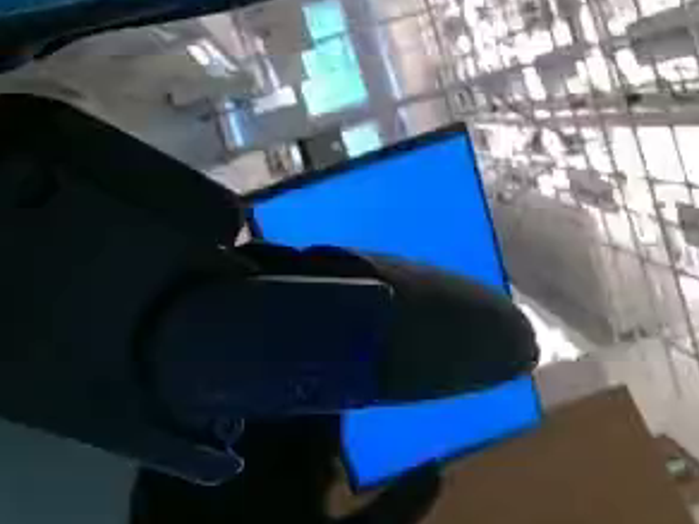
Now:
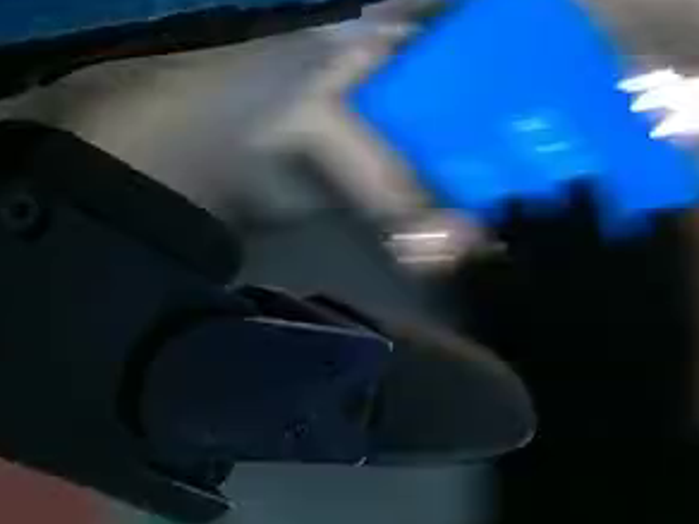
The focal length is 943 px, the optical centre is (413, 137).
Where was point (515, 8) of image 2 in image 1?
[420, 183]
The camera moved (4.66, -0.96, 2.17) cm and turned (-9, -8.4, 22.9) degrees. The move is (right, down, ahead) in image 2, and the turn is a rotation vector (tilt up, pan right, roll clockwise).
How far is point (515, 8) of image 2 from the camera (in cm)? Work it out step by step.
Same point in image 1: (420, 183)
Lens distortion: small
Without the rotation = (420, 183) rotated by (9, 8.4, -22.9) degrees = (544, 4)
Shift in x = 544 − 515 = 29 px
Pixels from centre = 544 − 413 = 131 px
Depth = (focal length × move right − pixels from centre × move ahead) / shift = (943 × 4.66 − 131 × 2.17) / 29 = (4394.38 − 284.27) / 29 = 4110.11 / 29 = 141.7 cm
